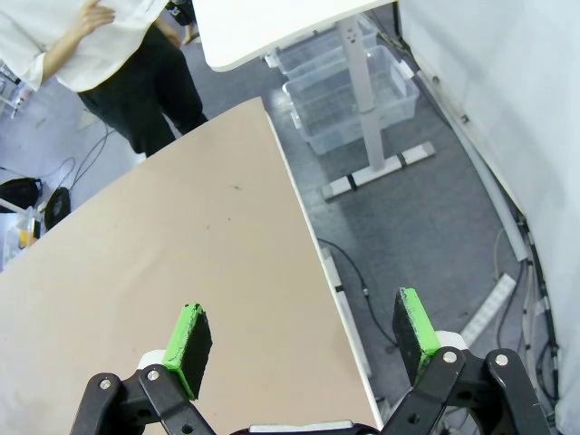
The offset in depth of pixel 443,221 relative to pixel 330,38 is -18.5 in.
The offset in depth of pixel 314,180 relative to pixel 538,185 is 23.7 in.
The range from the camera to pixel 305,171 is 55.7 in.
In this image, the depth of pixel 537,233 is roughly 35.2 in.
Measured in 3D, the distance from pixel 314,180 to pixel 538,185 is 35.2 in.
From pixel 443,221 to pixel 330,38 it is 47.7 in.
